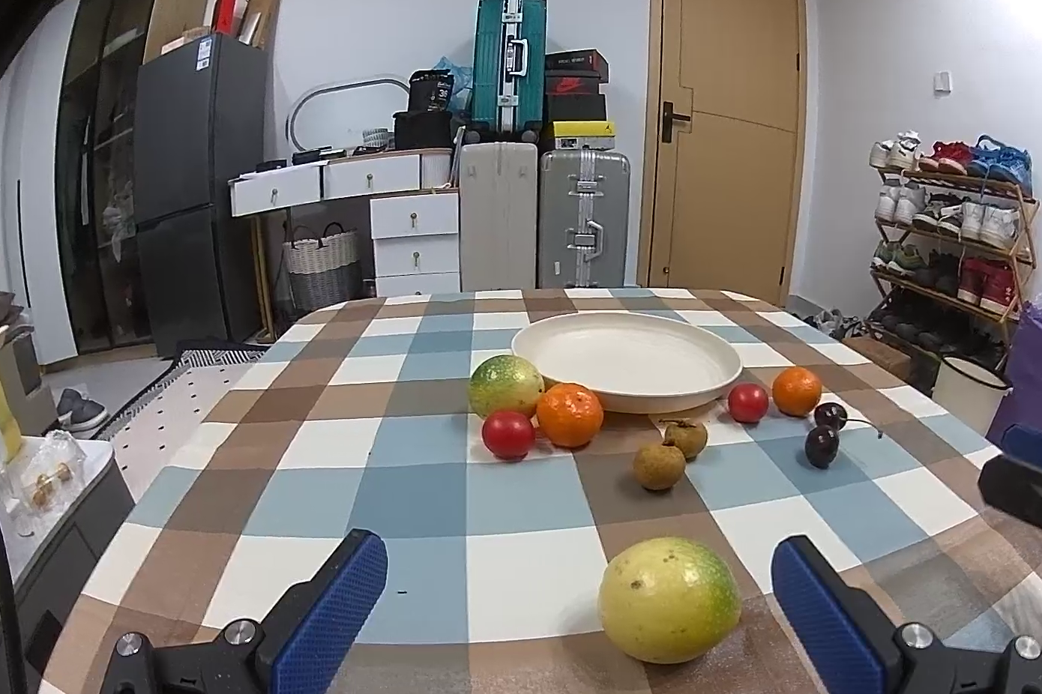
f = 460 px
One person says the big yellow-green fruit at (666, 595) is left of the green-yellow fruit at (504, 382) in the camera view; another says right. Which word did the mistaken person use: left or right?
[A] right
[B] left
Answer: [B] left
Measuring each object's horizontal distance from the right edge of the image, which is farther, the green-yellow fruit at (504, 382) or the big yellow-green fruit at (666, 595)?
[A] the green-yellow fruit
[B] the big yellow-green fruit
Answer: [A] the green-yellow fruit
Going from the bottom of the image toward the top, which do you get to later: the big yellow-green fruit at (666, 595) or the green-yellow fruit at (504, 382)?
[A] the big yellow-green fruit
[B] the green-yellow fruit
Answer: [B] the green-yellow fruit
